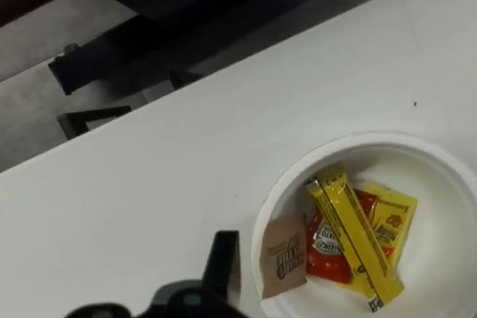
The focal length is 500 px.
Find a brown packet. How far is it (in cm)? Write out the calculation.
Location: (283, 244)
Edges: (283, 217), (283, 292)
Size in pixels = 292 − 217 = 75 px
True size ≈ 4.7 cm
Depth = focal length × true size ÷ size in pixels = 500 × 4.7 ÷ 75 = 31.3 cm
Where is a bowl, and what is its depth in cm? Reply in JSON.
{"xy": [446, 267], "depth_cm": 34.7}
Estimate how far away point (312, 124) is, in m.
0.35
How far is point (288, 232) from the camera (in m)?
0.32
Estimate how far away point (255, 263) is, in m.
0.30
